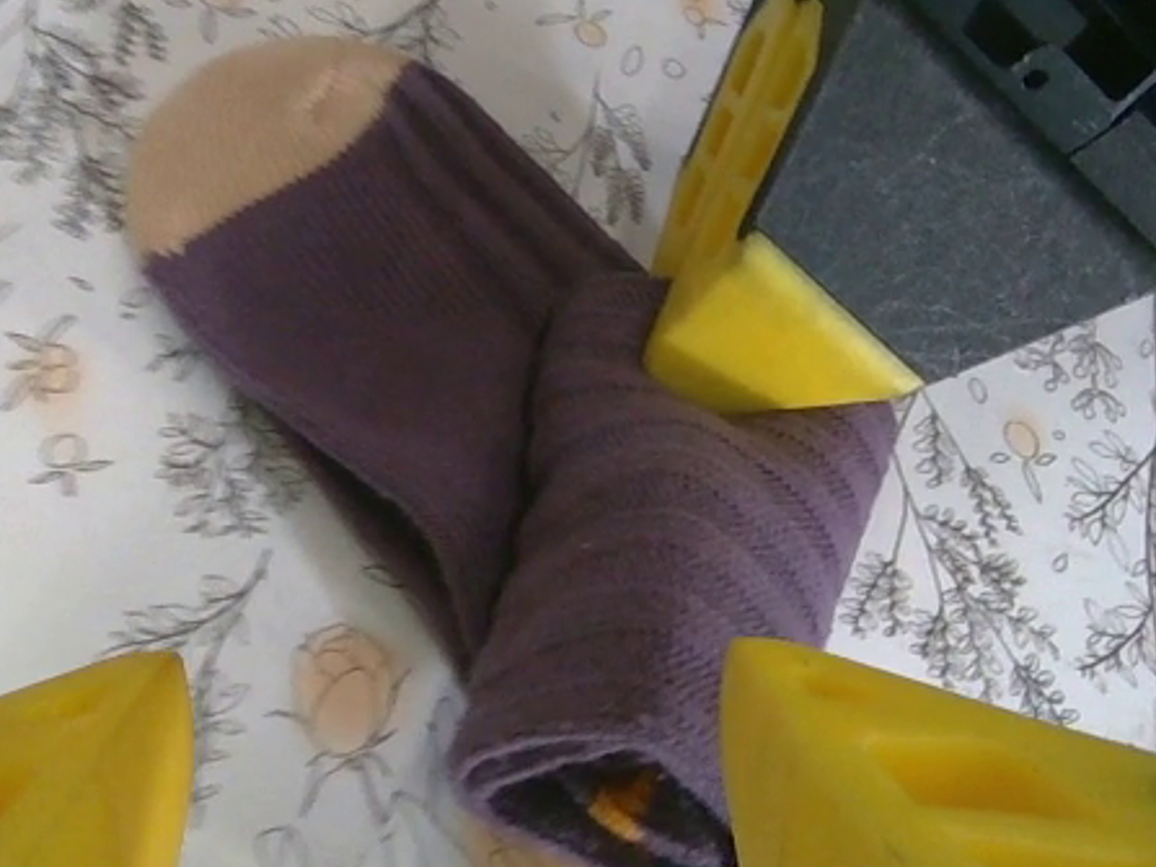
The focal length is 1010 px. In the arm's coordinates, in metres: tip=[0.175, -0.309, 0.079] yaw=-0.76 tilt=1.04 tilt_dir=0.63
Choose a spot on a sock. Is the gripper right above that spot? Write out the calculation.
Sock: pixel (684, 531)
Where the gripper would land: (321, 792)
Offset right in the picture ~ 0.040 m
Offset up in the picture ~ 0.027 m
Picture right, in the arm's axes = (cos(yaw), sin(yaw)) = (cos(-0.76), sin(-0.76)) = (0.725, -0.689)
Picture up, in the arm's axes = (-sin(yaw), cos(yaw)) = (0.689, 0.725)
Move = offset right * picture right + offset up * picture up = 0.040 * (0.725, -0.689) + 0.027 * (0.689, 0.725) = (0.048, -0.008) m
New position = tip + move = (0.175, -0.309) + (0.048, -0.008) = (0.223, -0.317) m
Length of the move = sqrt(0.048**2 + (-0.008)**2) = 0.049 m
Lined up (within 0.02 m)? 0.049 >= 0.02, so no
